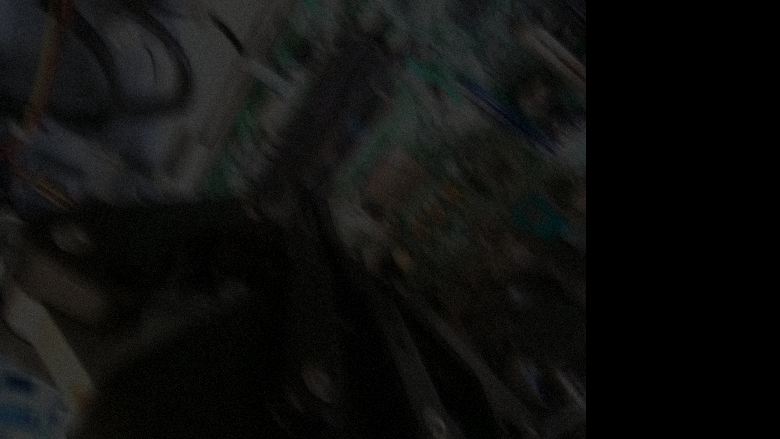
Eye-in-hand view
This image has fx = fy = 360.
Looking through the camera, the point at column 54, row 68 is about 17 cm away.
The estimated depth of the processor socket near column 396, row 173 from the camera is 27 cm.
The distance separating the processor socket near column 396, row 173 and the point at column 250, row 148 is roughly 11 cm.
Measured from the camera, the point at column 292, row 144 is 25 cm away.
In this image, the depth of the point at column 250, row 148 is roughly 24 cm.
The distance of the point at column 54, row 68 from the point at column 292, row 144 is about 14 cm.
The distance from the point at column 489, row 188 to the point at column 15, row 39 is 34 cm.
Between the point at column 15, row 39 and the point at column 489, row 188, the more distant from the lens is the point at column 489, row 188.
